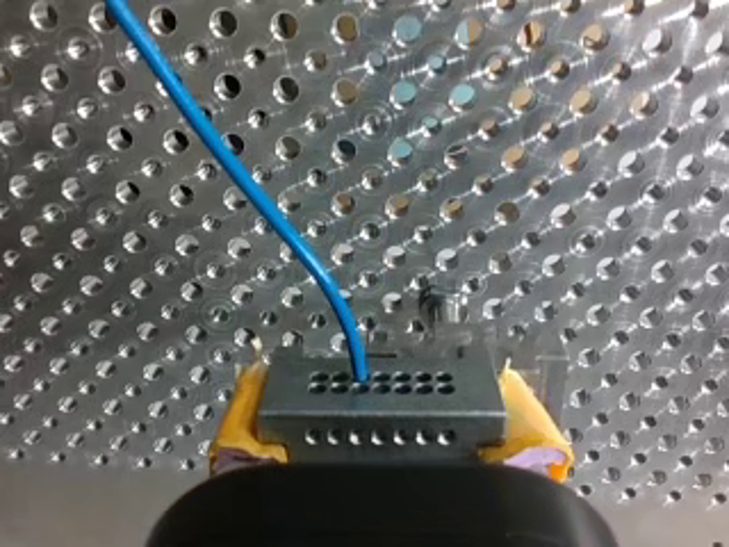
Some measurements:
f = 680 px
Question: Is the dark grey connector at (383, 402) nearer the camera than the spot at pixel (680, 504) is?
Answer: Yes.

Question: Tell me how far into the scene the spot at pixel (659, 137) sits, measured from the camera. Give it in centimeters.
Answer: Approximately 23.7 centimeters.

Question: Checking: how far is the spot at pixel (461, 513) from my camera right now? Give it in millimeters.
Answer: Approximately 76 millimeters.

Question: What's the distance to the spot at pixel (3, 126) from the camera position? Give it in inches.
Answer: Approximately 9.9 inches.

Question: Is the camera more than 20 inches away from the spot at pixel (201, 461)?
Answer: No.

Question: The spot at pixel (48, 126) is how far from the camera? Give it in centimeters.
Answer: Approximately 24.9 centimeters.

